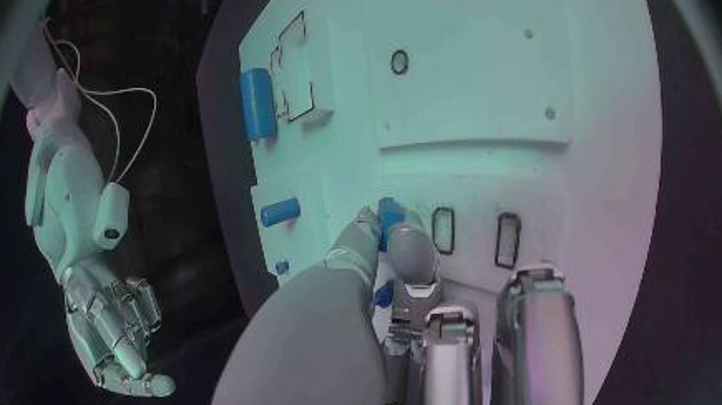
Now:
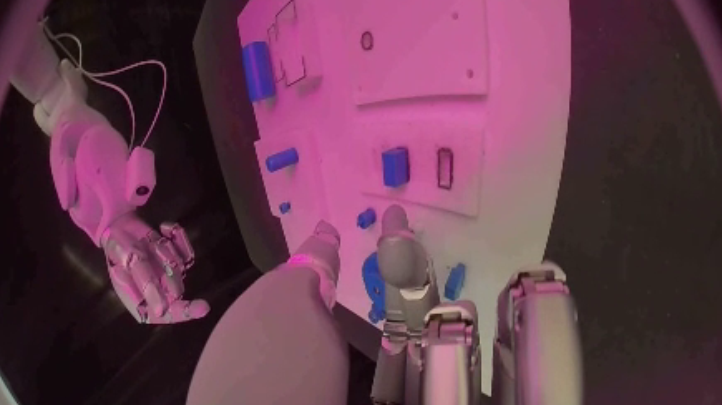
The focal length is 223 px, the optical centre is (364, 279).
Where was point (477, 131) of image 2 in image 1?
[554, 193]
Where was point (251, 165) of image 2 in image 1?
[247, 215]
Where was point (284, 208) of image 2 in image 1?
[281, 268]
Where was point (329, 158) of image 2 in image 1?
[339, 215]
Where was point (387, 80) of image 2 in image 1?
[428, 114]
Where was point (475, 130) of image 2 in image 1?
[552, 191]
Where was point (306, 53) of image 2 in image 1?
[315, 79]
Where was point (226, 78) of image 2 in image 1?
[225, 114]
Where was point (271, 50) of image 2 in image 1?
[273, 79]
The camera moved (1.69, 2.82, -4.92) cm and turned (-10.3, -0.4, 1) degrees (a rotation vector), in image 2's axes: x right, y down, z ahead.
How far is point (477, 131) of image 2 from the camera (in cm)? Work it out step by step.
In image 1: (554, 193)
Lens distortion: too large to triangulate
Depth ~ 12.0 cm
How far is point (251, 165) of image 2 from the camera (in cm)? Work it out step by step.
In image 1: (247, 215)
Lens distortion: too large to triangulate
Depth ~ 37.2 cm
